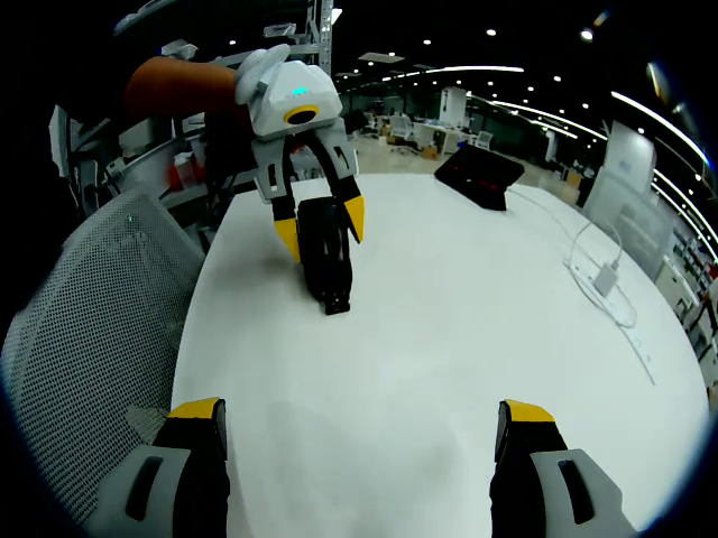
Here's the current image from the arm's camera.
(1) What's the distance between the spot at x=481, y=319 and the spot at x=467, y=197? (Unit: inches) Tell me briefly.
Solution: The distance of the spot at x=481, y=319 from the spot at x=467, y=197 is about 14.2 inches.
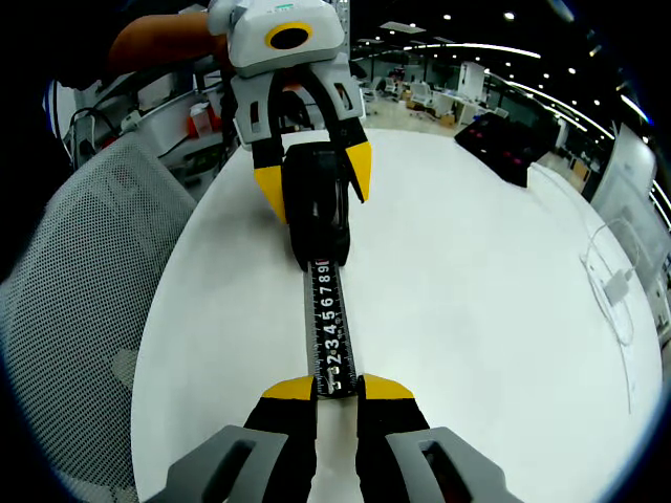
(2) What's the distance between the spot at x=168, y=272 and the spot at x=377, y=334? (Unit: inches) Tell me briefly.
Solution: The distance of the spot at x=168, y=272 from the spot at x=377, y=334 is about 8.3 inches.
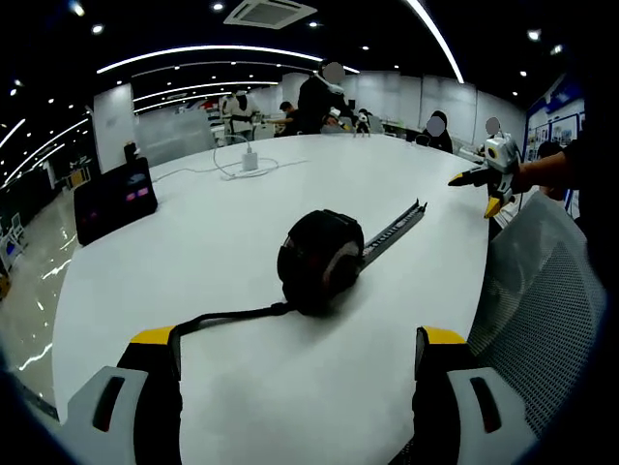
(3) What's the distance between the spot at x=147, y=132 and the spot at x=396, y=386? (Unit: inches) Tell me briefly.
Solution: The distance of the spot at x=147, y=132 from the spot at x=396, y=386 is about 54.0 inches.
